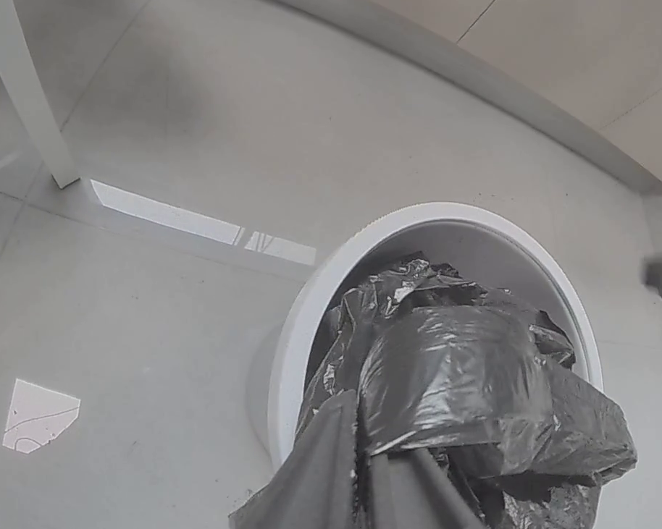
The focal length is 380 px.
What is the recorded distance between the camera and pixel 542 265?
0.241 meters

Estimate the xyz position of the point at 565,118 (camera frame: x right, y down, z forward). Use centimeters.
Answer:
(51.2, -30.7, 68.5)

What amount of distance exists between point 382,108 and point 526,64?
26.4 centimetres

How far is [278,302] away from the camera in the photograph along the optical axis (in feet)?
1.387

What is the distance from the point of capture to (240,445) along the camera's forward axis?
0.367 m

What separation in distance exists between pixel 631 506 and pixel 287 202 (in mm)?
869

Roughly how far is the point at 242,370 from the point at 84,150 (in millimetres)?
305

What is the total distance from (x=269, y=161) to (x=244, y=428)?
0.314 m

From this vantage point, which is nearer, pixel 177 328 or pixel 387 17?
pixel 177 328

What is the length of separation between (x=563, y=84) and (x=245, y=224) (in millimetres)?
594

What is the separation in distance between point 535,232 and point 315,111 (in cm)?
45.1

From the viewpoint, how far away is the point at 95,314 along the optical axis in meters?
0.345

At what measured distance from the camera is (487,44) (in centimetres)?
50.6

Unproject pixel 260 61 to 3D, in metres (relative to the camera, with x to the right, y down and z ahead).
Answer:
(-0.109, -0.298, 0.503)

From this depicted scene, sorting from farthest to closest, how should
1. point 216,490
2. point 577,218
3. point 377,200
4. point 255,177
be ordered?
point 577,218 → point 377,200 → point 255,177 → point 216,490

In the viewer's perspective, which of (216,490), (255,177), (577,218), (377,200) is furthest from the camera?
(577,218)

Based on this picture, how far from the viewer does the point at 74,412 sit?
0.314 m

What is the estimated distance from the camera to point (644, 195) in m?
0.875

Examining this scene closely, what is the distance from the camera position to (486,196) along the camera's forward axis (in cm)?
60.3

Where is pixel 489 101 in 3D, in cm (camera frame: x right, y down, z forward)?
(33.2, -33.5, 69.4)

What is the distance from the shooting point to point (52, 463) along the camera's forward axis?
0.292 metres

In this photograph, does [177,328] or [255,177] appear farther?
[255,177]

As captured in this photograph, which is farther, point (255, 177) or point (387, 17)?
point (387, 17)
